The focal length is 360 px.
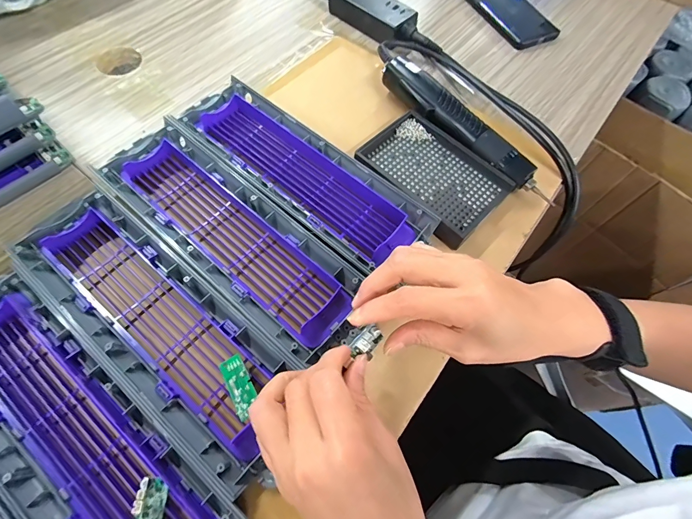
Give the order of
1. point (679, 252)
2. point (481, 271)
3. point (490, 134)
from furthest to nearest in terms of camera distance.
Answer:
point (679, 252)
point (490, 134)
point (481, 271)

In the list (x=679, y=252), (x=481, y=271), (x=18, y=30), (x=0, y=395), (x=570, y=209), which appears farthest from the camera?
(x=679, y=252)

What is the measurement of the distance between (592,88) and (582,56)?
6.0cm

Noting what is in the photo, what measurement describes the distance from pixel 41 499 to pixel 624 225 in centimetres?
104.8

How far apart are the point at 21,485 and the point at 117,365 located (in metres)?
0.08

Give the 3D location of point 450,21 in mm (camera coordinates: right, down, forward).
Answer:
(154, -354, 528)

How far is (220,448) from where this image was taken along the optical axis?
9.57 inches

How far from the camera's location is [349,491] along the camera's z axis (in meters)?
0.17

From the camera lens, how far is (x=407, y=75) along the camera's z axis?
39.0 centimetres

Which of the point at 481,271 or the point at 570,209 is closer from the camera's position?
the point at 481,271

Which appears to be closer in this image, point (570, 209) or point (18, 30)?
point (570, 209)

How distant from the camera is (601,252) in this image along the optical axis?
0.90m

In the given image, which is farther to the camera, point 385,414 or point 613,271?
point 613,271

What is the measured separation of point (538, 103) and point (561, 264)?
67.8 centimetres

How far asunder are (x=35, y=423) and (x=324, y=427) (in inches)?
8.63

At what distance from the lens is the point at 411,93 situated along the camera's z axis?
385mm

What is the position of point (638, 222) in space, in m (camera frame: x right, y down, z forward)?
(0.650, -0.082, 0.793)

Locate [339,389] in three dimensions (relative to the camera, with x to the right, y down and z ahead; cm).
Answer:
(-0.4, 6.9, 18.8)

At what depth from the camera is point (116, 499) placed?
237 millimetres

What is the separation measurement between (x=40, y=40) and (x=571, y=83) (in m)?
0.69

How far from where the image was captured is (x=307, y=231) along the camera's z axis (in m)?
0.30

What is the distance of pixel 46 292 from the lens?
0.27 metres

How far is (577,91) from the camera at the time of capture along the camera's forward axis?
1.498 ft
